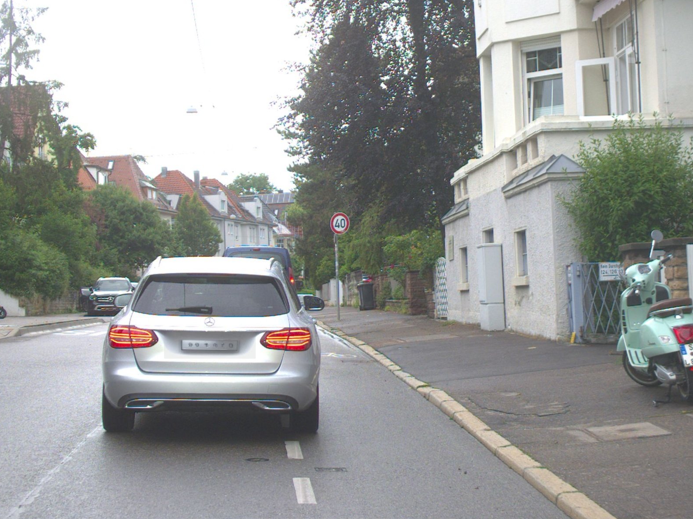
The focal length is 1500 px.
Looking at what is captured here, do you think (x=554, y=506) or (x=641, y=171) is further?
(x=641, y=171)

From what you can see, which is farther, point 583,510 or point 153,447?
point 153,447

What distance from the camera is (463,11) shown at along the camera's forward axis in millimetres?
33001

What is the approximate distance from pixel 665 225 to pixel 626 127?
1.88 metres

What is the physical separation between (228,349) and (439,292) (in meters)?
28.9

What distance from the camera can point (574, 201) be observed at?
67.1 ft

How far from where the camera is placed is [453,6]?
33172 mm

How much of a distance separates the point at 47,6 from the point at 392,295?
27.2 meters

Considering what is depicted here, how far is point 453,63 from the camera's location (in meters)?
32.9

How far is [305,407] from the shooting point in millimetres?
11288

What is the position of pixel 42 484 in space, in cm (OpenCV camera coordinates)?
(-197, 145, 969)

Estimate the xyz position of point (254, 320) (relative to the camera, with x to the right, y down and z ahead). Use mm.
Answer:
(-694, 455, 11264)

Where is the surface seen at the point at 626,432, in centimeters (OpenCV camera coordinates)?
(216, 132, 1151)

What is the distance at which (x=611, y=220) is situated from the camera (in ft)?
65.9

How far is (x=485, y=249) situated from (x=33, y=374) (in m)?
12.3

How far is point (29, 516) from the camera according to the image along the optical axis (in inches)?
333

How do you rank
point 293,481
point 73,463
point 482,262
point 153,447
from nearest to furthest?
point 293,481 < point 73,463 < point 153,447 < point 482,262

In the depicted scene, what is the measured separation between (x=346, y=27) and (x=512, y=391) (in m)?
23.9

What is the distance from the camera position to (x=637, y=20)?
916 inches

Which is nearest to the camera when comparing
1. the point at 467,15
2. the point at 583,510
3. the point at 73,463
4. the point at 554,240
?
the point at 583,510

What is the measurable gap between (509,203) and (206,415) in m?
14.3

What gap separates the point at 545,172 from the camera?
22.4 m

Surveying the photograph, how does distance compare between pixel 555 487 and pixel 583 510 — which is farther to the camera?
pixel 555 487
